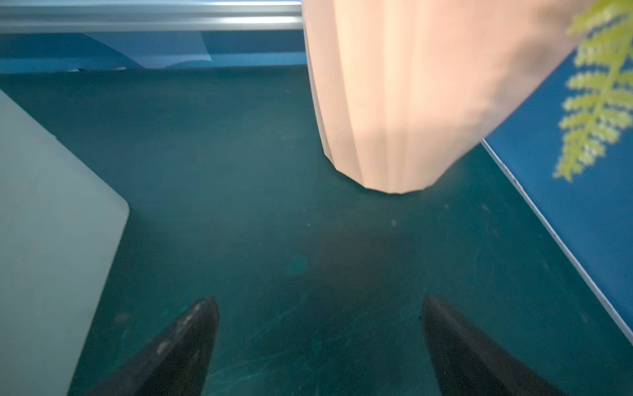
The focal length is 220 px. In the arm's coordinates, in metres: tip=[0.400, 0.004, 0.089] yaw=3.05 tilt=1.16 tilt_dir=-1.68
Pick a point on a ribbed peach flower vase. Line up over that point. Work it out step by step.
Ribbed peach flower vase: at (393, 85)
Spot straight below the gripper: (313, 343)
Offset right in the image ≈ 0.042 m
Offset up in the image ≈ 0.103 m
Image right, in the arm's axes = (cos(yaw), sin(yaw)) = (cos(3.05), sin(3.05)) = (-0.996, 0.091)
Image up, in the arm's axes = (-sin(yaw), cos(yaw)) = (-0.091, -0.996)
Move = offset right × image right + offset up × image up = 0.042 × (-0.996, 0.091) + 0.103 × (-0.091, -0.996) = (-0.051, -0.099) m
Goal = tip + move = (0.400, 0.004) + (-0.051, -0.099) = (0.349, -0.095) m
Length of the move = √((-0.051)² + (-0.099)²) = 0.111 m
Lined up before moving (within 0.02 m)? 0.111 ≥ 0.02, so no
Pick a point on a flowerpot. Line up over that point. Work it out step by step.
Flowerpot: at (403, 102)
Spot straight below the gripper: (313, 343)
Offset right in the image ≈ 0.051 m
Offset up in the image ≈ 0.102 m
Image right, in the arm's axes = (cos(yaw), sin(yaw)) = (cos(3.05), sin(3.05)) = (-0.996, 0.091)
Image up, in the arm's axes = (-sin(yaw), cos(yaw)) = (-0.091, -0.996)
Move = offset right × image right + offset up × image up = 0.051 × (-0.996, 0.091) + 0.102 × (-0.091, -0.996) = (-0.060, -0.097) m
Goal = tip + move = (0.400, 0.004) + (-0.060, -0.097) = (0.340, -0.093) m
Length of the move = √((-0.060)² + (-0.097)²) = 0.114 m
Lined up before moving (within 0.02 m)? 0.114 ≥ 0.02, so no
